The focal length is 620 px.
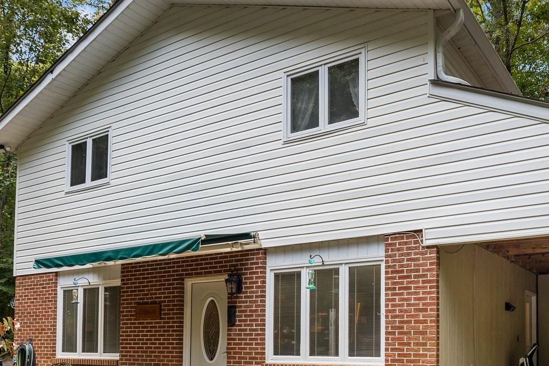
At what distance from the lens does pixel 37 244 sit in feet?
44.8

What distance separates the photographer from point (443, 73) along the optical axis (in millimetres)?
7912

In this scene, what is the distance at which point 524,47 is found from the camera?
18240 mm

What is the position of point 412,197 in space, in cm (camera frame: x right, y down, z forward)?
(177, 19, 782)

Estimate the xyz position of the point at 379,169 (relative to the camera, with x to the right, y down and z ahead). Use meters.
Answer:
(1.41, -0.17, 8.21)

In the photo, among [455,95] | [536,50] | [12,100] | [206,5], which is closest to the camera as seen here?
[455,95]

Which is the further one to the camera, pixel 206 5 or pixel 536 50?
pixel 536 50

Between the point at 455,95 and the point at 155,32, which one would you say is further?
the point at 155,32

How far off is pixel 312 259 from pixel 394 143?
2.01 meters

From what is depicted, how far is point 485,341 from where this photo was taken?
899 centimetres

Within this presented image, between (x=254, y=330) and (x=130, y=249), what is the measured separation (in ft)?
8.03

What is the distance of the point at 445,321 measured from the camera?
7627mm

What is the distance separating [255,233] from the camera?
9.51 m

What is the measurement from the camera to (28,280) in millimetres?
13811

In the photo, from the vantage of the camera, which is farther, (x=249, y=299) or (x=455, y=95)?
(x=249, y=299)

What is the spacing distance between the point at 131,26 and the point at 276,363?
21.4 ft

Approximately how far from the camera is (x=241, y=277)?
31.6 ft

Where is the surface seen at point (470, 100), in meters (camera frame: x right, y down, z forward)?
(2.40, -1.01, 7.41)

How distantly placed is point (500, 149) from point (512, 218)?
2.72 feet

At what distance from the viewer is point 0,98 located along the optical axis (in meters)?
20.9

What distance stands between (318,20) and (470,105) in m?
2.88

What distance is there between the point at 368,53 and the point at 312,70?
1011 mm

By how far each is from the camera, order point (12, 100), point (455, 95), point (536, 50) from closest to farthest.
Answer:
1. point (455, 95)
2. point (536, 50)
3. point (12, 100)
